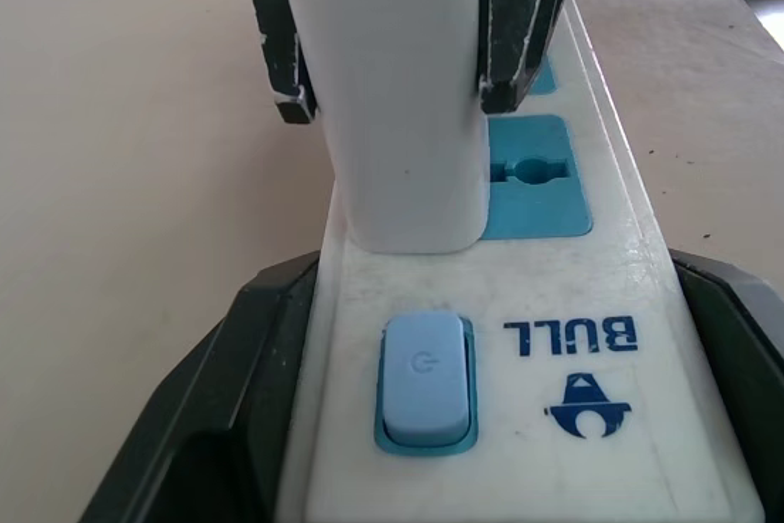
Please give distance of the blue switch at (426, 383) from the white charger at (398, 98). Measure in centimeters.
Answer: Approximately 3.7cm.
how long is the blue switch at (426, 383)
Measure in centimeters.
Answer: Approximately 1.9cm.
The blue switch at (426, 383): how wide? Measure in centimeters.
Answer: Approximately 1.1cm.
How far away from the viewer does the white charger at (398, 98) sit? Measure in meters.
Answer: Approximately 0.069m.
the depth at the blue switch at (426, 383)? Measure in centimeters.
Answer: Approximately 7.4cm.
